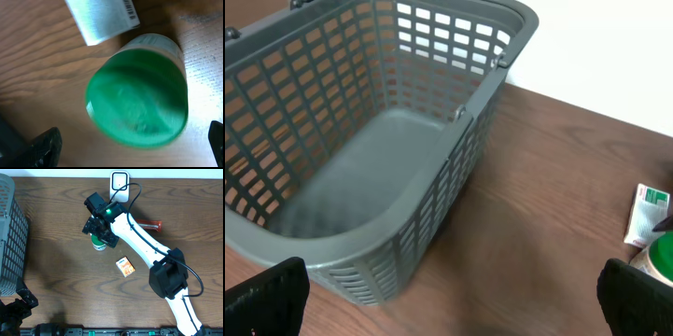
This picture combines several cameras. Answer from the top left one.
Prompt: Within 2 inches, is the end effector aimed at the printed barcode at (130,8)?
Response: no

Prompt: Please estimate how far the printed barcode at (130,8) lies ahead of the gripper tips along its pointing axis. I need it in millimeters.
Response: approx. 71 millimeters

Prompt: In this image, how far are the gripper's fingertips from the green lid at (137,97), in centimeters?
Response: approx. 2.8 centimeters

